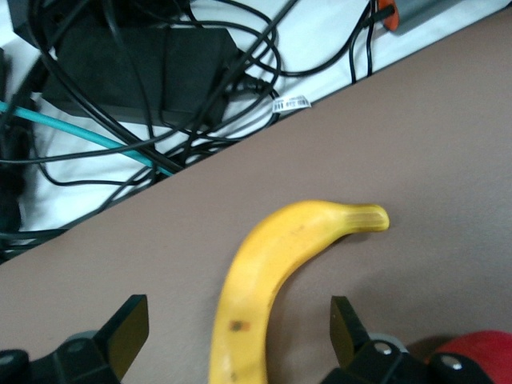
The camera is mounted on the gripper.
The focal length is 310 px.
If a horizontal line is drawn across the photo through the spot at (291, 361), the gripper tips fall above it.
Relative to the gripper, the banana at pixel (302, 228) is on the right.
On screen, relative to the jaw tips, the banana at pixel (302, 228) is higher.
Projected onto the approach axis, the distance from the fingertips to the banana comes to 3.1 centimetres.
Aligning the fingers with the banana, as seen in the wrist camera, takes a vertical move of 3.9 centimetres up.
